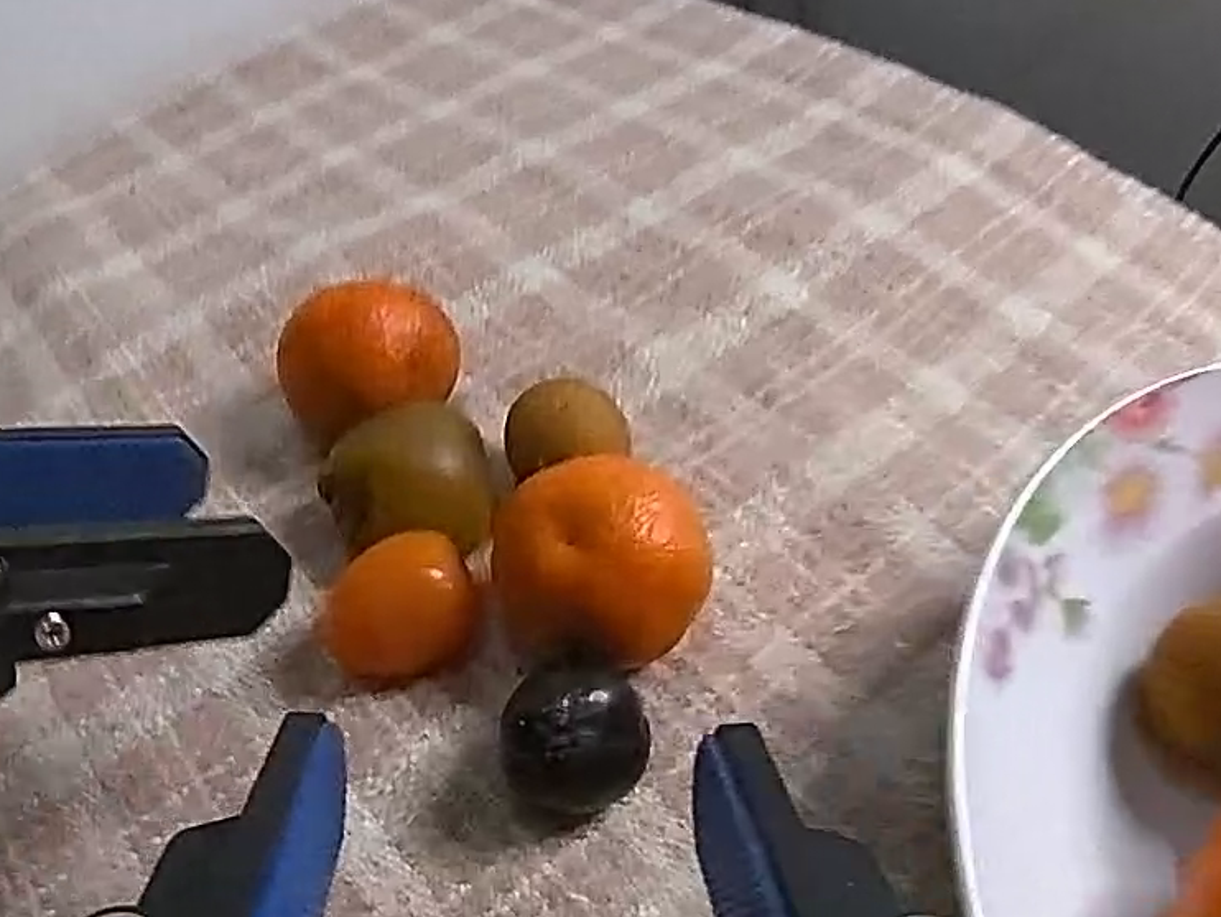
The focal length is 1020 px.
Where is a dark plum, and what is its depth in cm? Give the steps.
Location: (575, 735)
Endpoints: (548, 661), (599, 814)
Size in pixels = √((599 − 548)² + (814 − 661)²) = 161 px
Physical size ≈ 2.6 cm
Depth = focal length × physical size / size in pixels = 1020 × 2.6 / 161 = 16.5 cm
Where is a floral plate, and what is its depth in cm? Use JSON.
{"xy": [1047, 506], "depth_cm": 15.1}
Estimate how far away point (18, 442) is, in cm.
16.1
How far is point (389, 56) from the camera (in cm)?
35.6
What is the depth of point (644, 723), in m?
0.157
